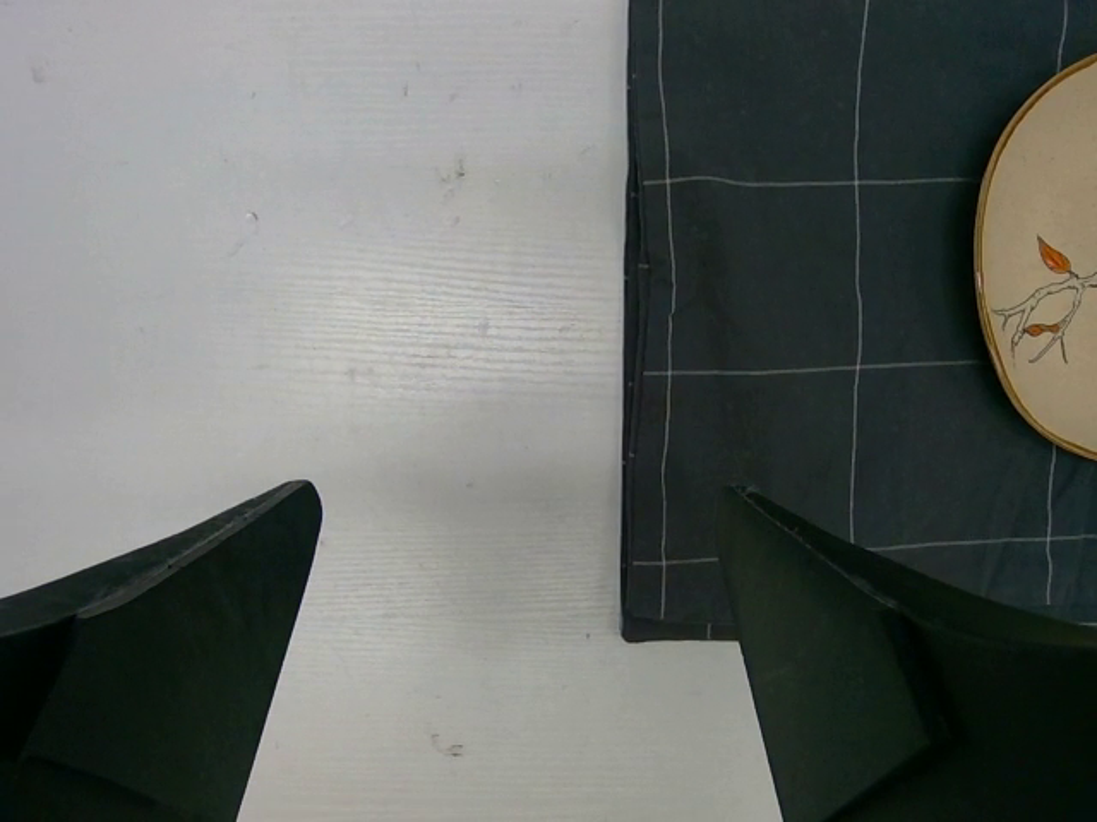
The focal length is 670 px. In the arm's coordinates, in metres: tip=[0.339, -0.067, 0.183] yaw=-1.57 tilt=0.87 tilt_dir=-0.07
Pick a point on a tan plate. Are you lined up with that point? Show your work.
Tan plate: at (1037, 197)
Spot straight below the gripper: (500, 453)
Offset right in the image ≈ 0.250 m
Offset up in the image ≈ 0.122 m
Image right, in the arm's axes = (cos(yaw), sin(yaw)) = (cos(-1.57), sin(-1.57)) = (0.001, -1.000)
Image up, in the arm's axes = (-sin(yaw), cos(yaw)) = (1.000, 0.001)
Move = offset right · image right + offset up · image up = 0.250 · (0.001, -1.000) + 0.122 · (1.000, 0.001) = (0.122, -0.250) m
New position = tip + move = (0.339, -0.067) + (0.122, -0.250) = (0.461, -0.317) m
Distance to move = √(0.122² + (-0.250)²) = 0.278 m
Lined up (within 0.02 m)? 0.278 ≥ 0.02, so no
